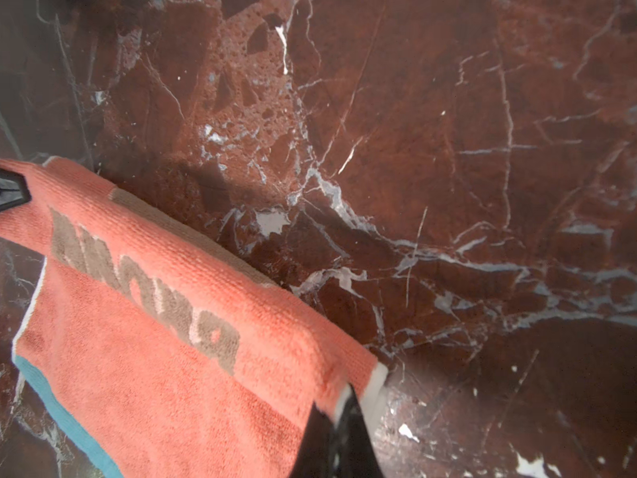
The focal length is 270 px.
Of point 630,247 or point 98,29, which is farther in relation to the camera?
point 98,29

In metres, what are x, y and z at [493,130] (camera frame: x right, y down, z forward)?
(0.076, -0.044, 0.113)

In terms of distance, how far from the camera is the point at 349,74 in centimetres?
13.8

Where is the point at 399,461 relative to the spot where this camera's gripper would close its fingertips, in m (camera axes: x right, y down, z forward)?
(0.035, 0.048, 0.030)

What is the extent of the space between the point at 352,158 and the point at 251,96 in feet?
0.239

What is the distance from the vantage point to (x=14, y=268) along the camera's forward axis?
24.9cm

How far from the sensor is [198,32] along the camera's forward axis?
0.176m

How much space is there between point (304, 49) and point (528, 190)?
129mm

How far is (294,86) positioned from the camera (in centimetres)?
15.0

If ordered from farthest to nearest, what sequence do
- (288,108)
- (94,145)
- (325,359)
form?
(94,145) → (288,108) → (325,359)

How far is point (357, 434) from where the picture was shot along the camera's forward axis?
6.8cm

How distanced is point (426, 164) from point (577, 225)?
63mm

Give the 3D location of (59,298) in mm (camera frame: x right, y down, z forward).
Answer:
(-189, 41, 208)

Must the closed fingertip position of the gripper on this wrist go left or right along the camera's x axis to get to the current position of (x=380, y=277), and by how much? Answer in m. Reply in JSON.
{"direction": "right", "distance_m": 0.026}

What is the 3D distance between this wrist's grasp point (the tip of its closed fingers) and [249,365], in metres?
0.034

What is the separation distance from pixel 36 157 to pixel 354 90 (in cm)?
27.4

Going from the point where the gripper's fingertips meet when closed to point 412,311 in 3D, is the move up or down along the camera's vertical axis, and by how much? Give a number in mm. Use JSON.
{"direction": "up", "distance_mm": 19}

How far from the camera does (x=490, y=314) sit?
0.112 metres

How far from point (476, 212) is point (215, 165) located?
0.146 meters

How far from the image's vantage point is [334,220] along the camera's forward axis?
5.48 inches

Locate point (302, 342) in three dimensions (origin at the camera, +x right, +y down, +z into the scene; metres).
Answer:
(-0.005, 0.034, 0.094)

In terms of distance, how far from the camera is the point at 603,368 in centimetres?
9.7

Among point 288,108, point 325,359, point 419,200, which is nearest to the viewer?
point 325,359

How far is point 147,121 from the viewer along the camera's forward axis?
0.628ft

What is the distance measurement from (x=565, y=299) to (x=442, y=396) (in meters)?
0.064

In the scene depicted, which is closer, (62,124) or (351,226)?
(351,226)
